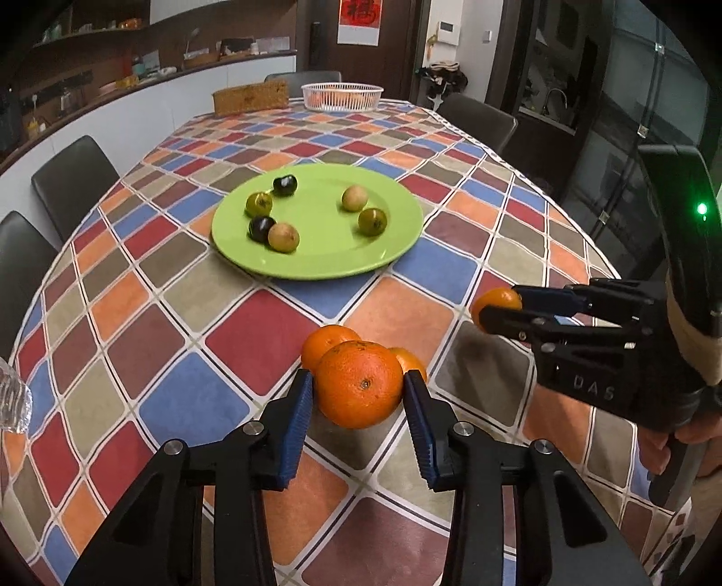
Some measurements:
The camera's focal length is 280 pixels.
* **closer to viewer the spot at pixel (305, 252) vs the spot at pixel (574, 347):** spot at pixel (574, 347)
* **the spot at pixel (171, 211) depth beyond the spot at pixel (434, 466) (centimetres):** 23.0
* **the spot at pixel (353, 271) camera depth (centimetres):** 21.1
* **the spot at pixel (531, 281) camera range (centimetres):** 25.4
